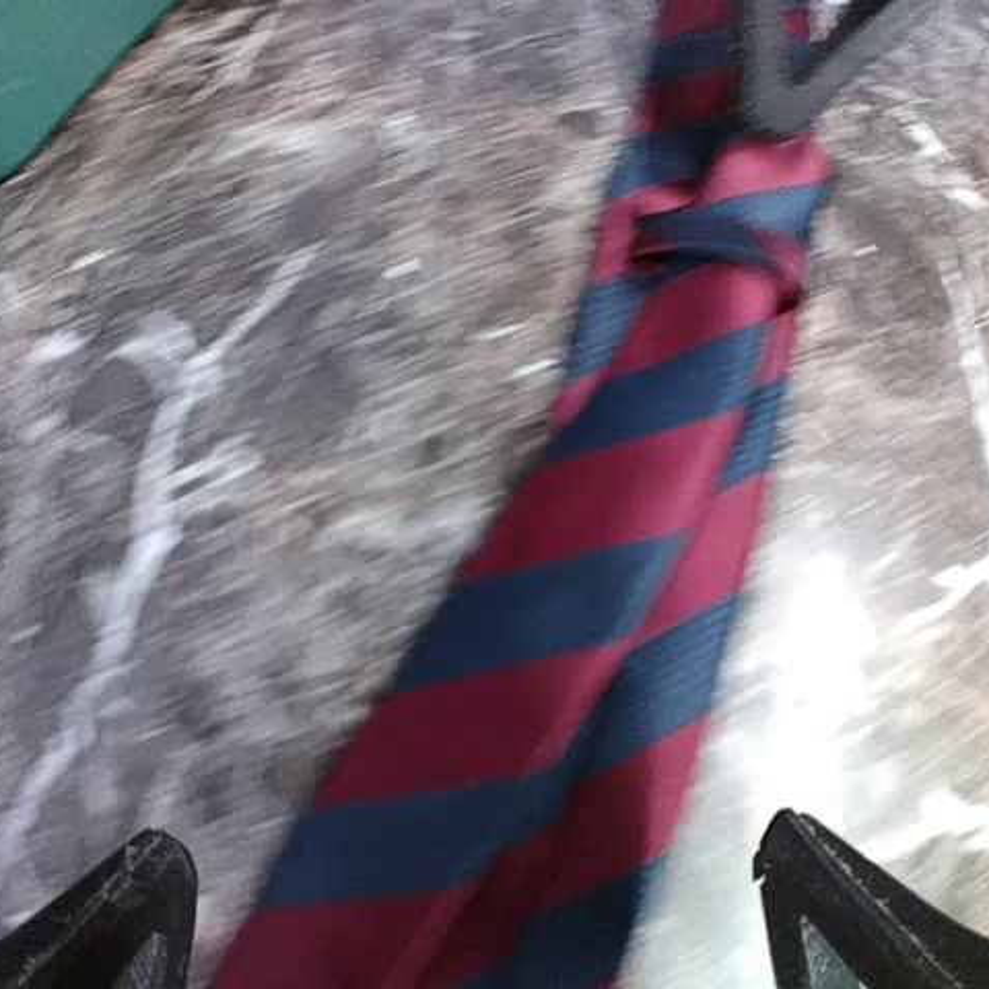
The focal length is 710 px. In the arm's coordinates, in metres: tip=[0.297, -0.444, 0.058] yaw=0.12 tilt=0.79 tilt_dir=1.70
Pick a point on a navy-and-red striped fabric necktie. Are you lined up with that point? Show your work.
Navy-and-red striped fabric necktie: pixel (483, 843)
Where the gripper would land if lowered vertically: (480, 846)
Error right in the image ≈ 0.001 m
Error up in the image ≈ 0.001 m
Image right, in the arm's axes = (cos(yaw), sin(yaw)) = (cos(0.12), sin(0.12)) = (0.993, 0.120)
Image up, in the arm's axes = (-sin(yaw), cos(yaw)) = (-0.120, 0.993)
Move = error right × image right + error up × image up = 0.001 × (0.993, 0.120) + 0.001 × (-0.120, 0.993) = (0.001, 0.001) m
Goal = tip + move = (0.297, -0.444) + (0.001, 0.001) = (0.298, -0.443) m
Length of the move = √(0.001² + 0.001²) = 0.001 m
Lined up (within 0.02 m)? 0.001 < 0.02, so yes
